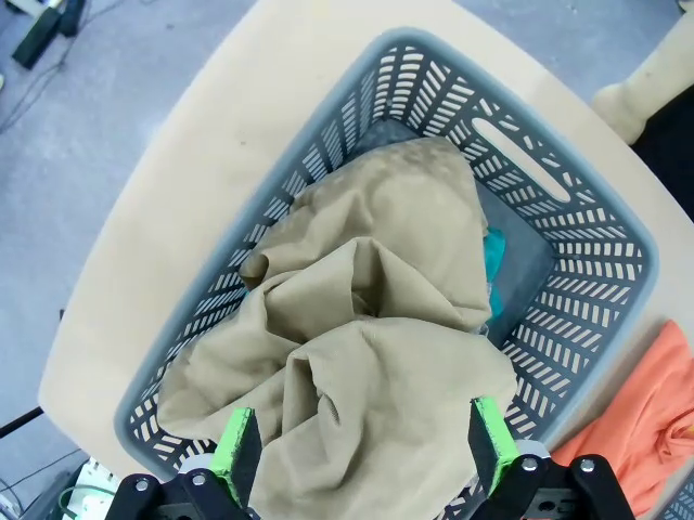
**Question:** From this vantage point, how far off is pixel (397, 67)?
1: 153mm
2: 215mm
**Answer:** 2

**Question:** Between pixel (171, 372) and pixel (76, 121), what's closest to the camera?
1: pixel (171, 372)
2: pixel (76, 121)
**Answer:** 1

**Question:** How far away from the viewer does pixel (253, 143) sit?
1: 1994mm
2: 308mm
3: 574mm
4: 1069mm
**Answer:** 2

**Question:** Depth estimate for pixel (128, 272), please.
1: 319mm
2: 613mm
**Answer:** 1

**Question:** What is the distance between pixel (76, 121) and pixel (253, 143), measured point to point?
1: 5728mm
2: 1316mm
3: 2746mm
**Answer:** 2

